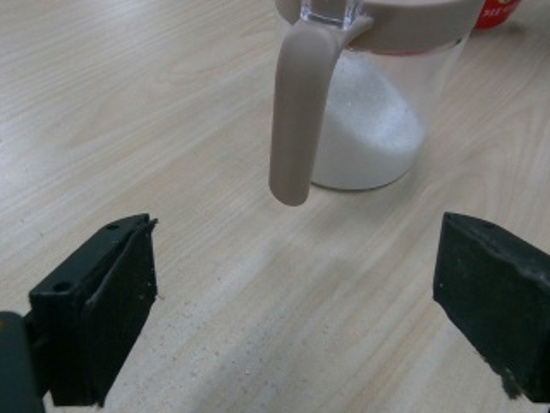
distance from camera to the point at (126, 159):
19.8 centimetres
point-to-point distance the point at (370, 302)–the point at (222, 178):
9.3 centimetres
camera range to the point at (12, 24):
28.8 centimetres
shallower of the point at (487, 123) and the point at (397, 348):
the point at (397, 348)
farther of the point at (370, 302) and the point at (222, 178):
the point at (222, 178)
